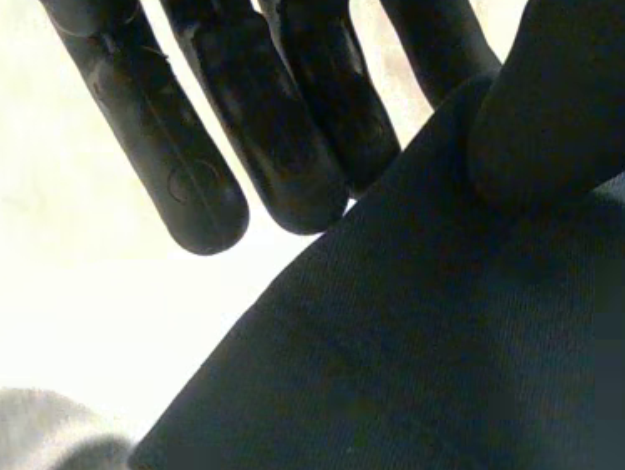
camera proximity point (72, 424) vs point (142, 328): Point (72, 424)
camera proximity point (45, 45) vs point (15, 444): Point (15, 444)
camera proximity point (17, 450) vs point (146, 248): Point (17, 450)
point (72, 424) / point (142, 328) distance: 22.3 cm
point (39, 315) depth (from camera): 64.1 cm
